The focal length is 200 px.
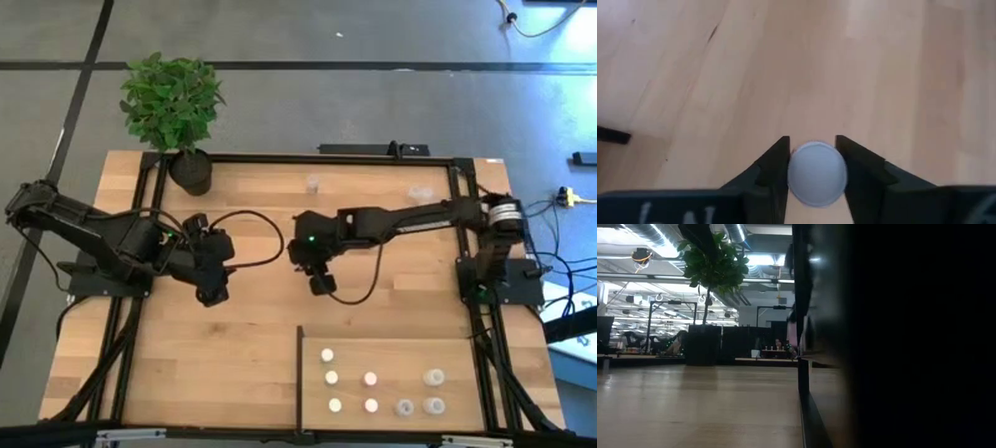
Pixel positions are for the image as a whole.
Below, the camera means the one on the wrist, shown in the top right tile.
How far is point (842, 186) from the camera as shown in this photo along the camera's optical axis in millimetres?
84

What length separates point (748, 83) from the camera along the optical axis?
21.5cm

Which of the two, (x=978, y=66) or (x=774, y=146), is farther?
(x=978, y=66)

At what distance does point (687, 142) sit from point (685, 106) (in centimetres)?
3.7

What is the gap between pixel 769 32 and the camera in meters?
0.232

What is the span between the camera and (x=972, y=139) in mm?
216

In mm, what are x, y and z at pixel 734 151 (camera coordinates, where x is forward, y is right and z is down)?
(197, -59, 39)

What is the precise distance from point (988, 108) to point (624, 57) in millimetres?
404

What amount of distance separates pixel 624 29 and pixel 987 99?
416 mm

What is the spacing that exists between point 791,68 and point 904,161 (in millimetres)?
153

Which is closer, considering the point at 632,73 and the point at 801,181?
the point at 801,181

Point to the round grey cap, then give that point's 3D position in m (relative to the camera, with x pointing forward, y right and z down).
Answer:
(816,174), at (0.084, 0.009, 0.026)

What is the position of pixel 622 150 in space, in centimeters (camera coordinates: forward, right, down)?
(19.1, -16.5, 3.6)

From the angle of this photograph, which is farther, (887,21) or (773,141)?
(887,21)

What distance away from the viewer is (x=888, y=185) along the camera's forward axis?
0.200 ft

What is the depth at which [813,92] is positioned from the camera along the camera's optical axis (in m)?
0.218

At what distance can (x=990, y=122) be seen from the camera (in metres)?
0.223

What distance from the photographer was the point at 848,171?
0.088 metres
